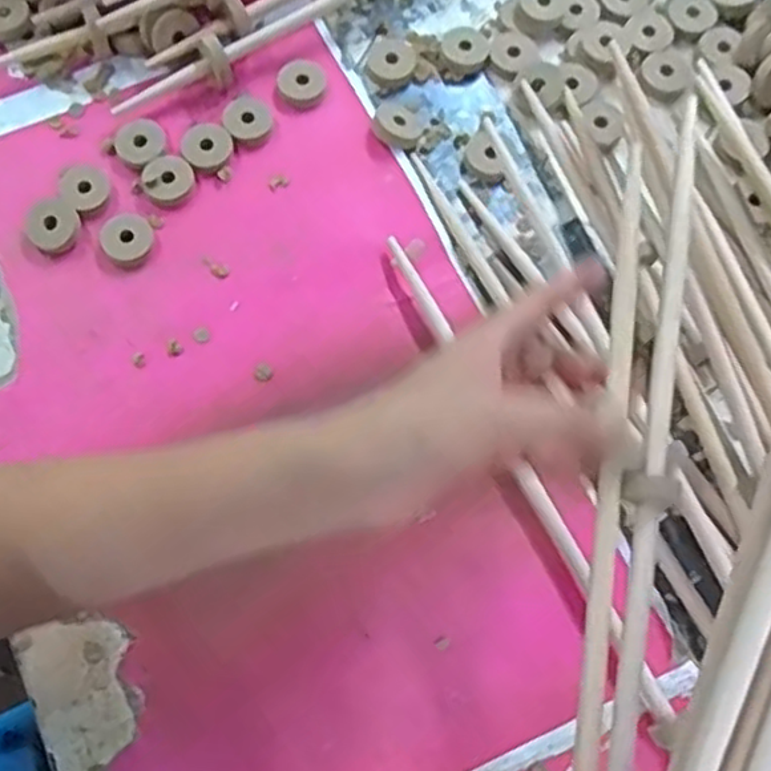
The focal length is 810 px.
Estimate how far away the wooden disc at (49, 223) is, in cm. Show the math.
Edges: (53, 197), (53, 256)
Actual size ≈ 3.9 cm
Size in the image = 256 - 197 = 59 px
Depth = focal length · actual size / size in the image = 810 · 3.9 / 59 = 53.5 cm
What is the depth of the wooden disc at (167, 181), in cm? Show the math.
Edges: (139, 181), (195, 181)
Actual size ≈ 3.9 cm
Size in the image = 195 - 139 = 56 px
Depth = focal length · actual size / size in the image = 810 · 3.9 / 56 = 56.4 cm
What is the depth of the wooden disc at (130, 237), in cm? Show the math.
Edges: (98, 240), (155, 240)
Actual size ≈ 3.8 cm
Size in the image = 155 - 98 = 57 px
Depth = focal length · actual size / size in the image = 810 · 3.8 / 57 = 54.0 cm
